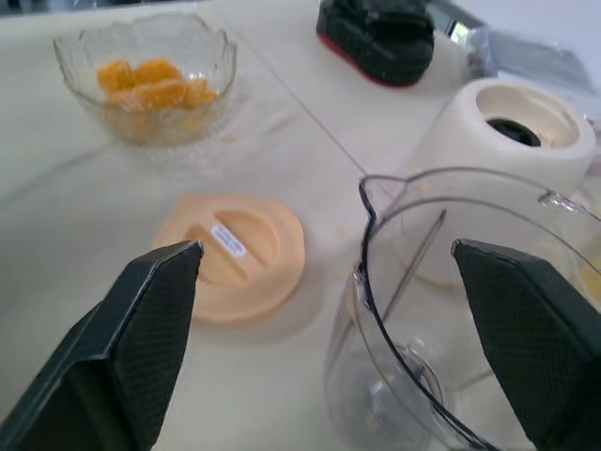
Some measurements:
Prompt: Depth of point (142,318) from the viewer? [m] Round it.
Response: Approx. 0.06 m.

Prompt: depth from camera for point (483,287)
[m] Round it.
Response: Approx. 0.09 m.

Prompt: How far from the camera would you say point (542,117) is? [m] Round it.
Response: Approx. 0.30 m.

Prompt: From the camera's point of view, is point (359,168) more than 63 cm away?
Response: Nope.

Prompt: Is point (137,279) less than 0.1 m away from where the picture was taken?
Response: Yep.

